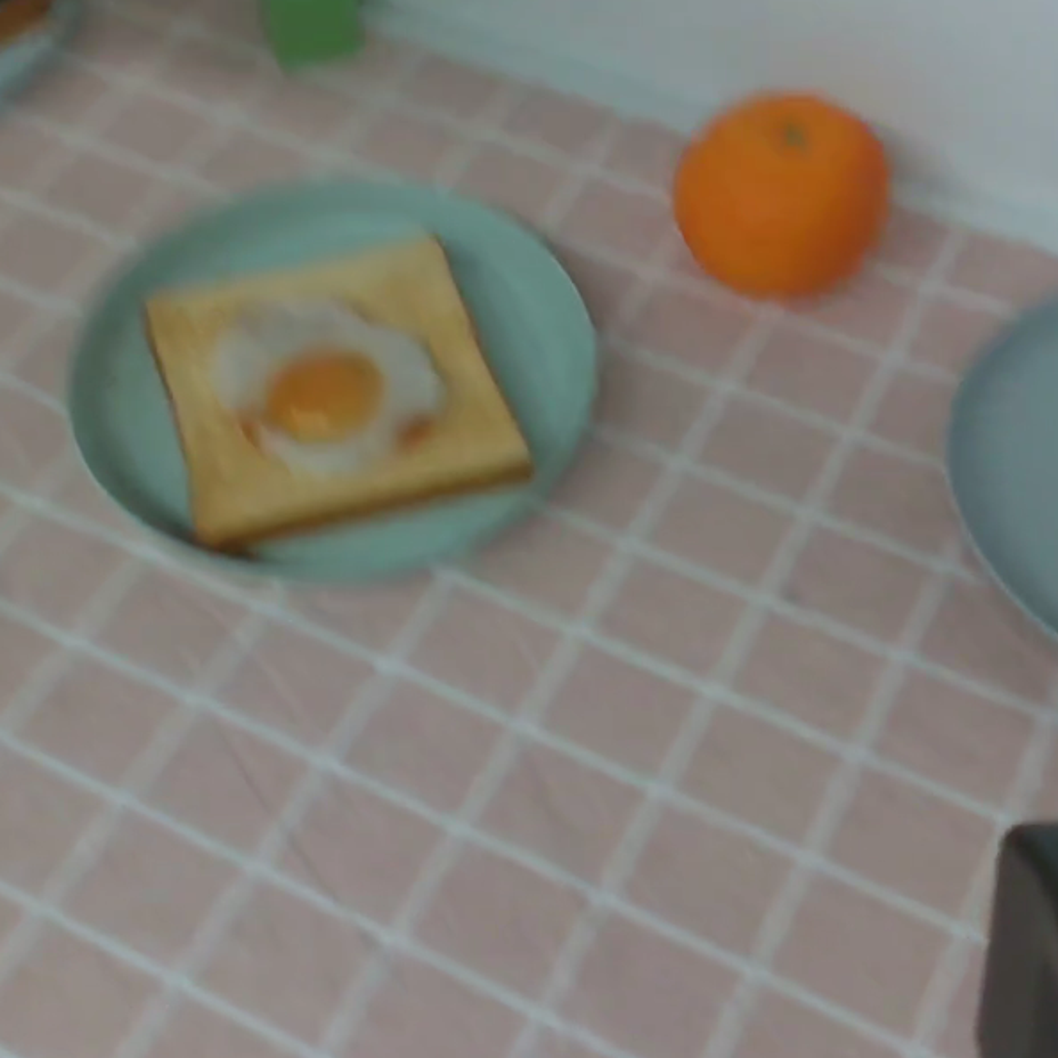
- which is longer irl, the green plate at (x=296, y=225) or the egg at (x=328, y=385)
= green plate
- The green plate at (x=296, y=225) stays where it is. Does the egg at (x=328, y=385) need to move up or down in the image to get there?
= up
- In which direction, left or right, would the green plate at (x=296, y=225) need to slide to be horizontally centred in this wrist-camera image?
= right
